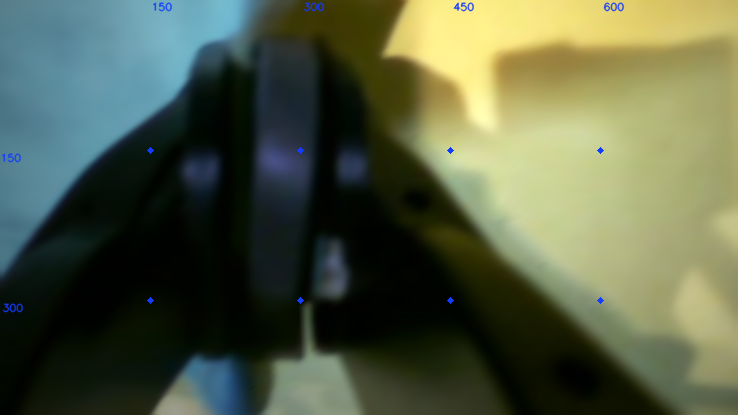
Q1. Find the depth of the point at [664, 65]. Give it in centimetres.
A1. Roughly 15.3 centimetres from the viewpoint.

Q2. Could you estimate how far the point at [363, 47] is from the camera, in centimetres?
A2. Roughly 15.6 centimetres from the viewpoint.

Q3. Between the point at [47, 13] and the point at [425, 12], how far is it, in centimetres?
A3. My estimate is 8.8 centimetres.

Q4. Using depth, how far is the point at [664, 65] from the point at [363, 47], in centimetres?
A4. I get 6.0 centimetres.

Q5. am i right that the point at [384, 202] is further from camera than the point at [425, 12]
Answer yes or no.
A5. No.

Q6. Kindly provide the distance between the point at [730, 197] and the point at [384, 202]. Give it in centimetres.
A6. Roughly 9.9 centimetres.

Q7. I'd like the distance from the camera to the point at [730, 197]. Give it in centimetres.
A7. Depth: 15.7 centimetres.

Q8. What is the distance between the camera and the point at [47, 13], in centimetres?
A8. Close to 15.8 centimetres.

